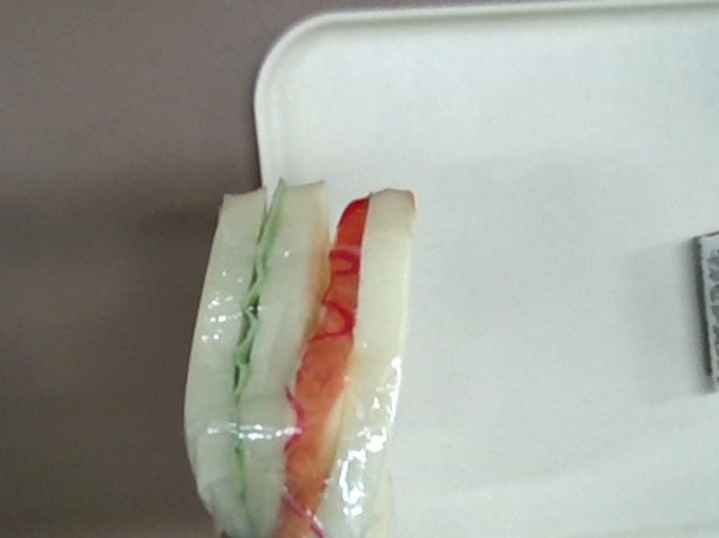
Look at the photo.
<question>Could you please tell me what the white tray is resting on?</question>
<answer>The white tray is resting on a brownish surface.</answer>
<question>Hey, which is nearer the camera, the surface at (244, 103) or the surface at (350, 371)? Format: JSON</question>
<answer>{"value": "surface at (350, 371)"}</answer>
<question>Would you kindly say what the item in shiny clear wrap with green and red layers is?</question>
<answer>A wrapped sandwich</answer>
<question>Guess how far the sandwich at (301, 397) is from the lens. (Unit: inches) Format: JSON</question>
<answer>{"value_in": 5.8}</answer>
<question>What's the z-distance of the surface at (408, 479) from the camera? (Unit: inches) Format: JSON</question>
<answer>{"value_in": 12.5}</answer>
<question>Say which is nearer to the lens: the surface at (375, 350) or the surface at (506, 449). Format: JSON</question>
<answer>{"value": "surface at (375, 350)"}</answer>
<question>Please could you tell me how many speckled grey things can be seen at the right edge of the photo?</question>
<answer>Just one</answer>
